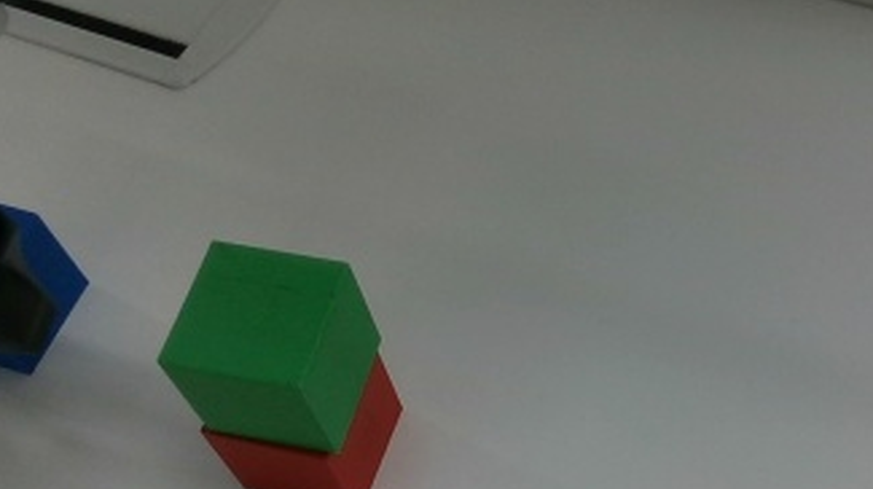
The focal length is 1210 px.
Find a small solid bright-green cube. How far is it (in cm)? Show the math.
Pixel: (267, 358)
Opposite edges: (174, 325), (371, 365)
Span in pixels = √((371 − 174)² + (365 − 325)²) = 201 px
Physical span ≈ 7.0 cm
Depth = focal length × physical span / span in pixels = 1210 × 7.0 / 201 = 42.1 cm
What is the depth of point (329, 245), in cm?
53.5
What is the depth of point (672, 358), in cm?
49.5
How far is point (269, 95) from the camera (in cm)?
57.8
